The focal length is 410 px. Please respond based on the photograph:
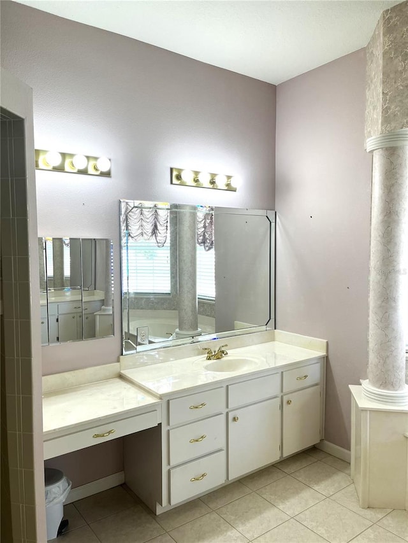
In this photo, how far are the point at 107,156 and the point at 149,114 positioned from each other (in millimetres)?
420

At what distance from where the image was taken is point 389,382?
8.00 feet

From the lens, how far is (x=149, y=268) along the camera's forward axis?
2721 millimetres

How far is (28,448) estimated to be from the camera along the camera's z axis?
158 centimetres

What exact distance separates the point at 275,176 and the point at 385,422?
1996 mm

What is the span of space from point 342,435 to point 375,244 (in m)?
1.43

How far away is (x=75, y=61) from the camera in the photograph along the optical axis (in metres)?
2.38

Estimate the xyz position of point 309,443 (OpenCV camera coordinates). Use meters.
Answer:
(0.76, 1.24, 2.98)

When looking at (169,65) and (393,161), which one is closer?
(393,161)

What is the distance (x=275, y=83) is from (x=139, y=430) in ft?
9.07

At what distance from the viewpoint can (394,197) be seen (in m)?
2.35

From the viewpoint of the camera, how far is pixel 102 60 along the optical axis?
97.5 inches

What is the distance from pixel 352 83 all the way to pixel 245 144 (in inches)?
33.3

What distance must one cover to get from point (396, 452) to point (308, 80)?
259 cm

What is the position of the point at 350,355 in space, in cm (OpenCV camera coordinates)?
(102, 59, 289)

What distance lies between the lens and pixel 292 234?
328 centimetres

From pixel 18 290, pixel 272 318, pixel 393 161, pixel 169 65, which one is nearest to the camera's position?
pixel 18 290

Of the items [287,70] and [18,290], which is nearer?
[18,290]

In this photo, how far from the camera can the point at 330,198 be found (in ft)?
9.80

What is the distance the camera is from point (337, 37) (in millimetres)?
2586

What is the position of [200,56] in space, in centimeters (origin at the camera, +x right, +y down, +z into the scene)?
(-2, -147, 284)

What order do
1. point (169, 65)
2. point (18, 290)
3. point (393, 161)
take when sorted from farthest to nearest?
point (169, 65), point (393, 161), point (18, 290)

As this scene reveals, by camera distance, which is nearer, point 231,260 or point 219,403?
point 219,403
